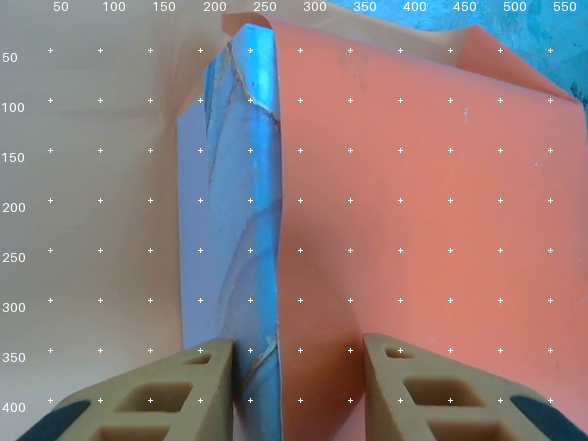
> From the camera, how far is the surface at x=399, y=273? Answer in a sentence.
The range from the camera to the surface at x=399, y=273 is 0.100 metres.
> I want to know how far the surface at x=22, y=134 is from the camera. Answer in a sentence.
The depth of the surface at x=22, y=134 is 0.114 metres.
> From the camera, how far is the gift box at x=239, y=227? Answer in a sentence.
From where the picture was taken, the gift box at x=239, y=227 is about 0.088 metres away.
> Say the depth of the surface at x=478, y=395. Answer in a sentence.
Relative to the camera, the surface at x=478, y=395 sits at a depth of 0.065 metres.
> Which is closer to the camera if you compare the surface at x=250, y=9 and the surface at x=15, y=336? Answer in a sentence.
The surface at x=250, y=9 and the surface at x=15, y=336 differ in depth, and the closer of them is the surface at x=15, y=336.
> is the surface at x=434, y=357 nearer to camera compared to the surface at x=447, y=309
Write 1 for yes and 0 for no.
1
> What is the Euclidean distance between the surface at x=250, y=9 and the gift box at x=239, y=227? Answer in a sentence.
Going straight from the surface at x=250, y=9 to the gift box at x=239, y=227 covers 0.111 metres.
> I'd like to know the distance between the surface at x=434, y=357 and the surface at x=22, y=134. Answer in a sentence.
The estimated distance from the surface at x=22, y=134 to the surface at x=434, y=357 is 0.128 metres.
